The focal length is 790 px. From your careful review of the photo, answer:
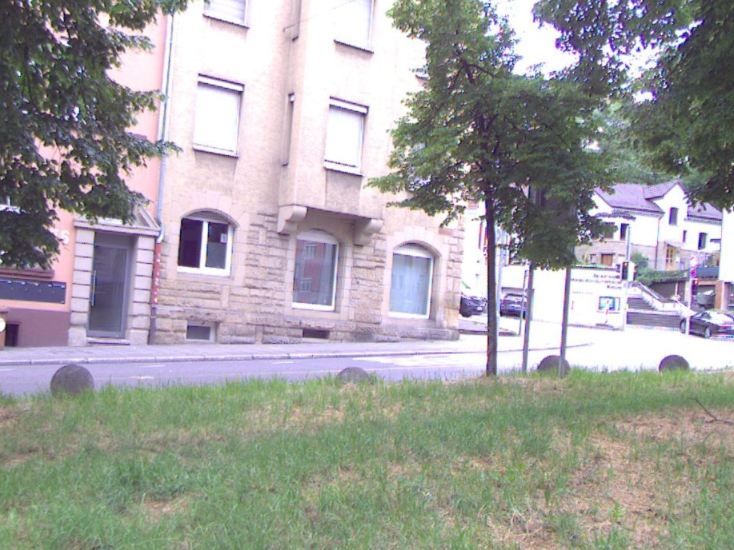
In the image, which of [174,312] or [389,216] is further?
[389,216]

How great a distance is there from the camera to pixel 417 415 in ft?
25.3

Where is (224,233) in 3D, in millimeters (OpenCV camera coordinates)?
(-3702, -1036, 20175)

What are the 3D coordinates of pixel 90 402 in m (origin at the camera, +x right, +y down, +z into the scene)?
(-2.79, 1.24, 7.64)

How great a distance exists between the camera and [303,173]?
66.7 ft

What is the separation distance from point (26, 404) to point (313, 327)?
13.9m

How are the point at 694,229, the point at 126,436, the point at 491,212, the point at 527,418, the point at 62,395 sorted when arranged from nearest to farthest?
the point at 126,436
the point at 527,418
the point at 62,395
the point at 491,212
the point at 694,229

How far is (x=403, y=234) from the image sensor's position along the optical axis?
23433 mm

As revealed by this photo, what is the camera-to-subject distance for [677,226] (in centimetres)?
7857

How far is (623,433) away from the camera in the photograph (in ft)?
23.6

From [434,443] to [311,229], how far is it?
1591 cm

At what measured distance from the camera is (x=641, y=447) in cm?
680

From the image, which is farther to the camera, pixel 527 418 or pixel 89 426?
pixel 527 418

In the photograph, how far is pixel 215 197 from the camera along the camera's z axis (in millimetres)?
19645

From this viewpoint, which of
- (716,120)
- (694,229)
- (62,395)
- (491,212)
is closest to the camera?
(62,395)

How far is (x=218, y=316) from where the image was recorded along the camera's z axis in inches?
774

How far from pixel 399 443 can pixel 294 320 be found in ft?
49.5

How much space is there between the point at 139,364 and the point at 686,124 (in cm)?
1017

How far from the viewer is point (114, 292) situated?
62.9 feet

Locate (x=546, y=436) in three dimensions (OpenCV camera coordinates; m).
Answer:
(1.48, 1.31, 6.85)

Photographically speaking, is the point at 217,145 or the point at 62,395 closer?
the point at 62,395

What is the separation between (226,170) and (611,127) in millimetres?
12159

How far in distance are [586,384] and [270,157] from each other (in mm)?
12224
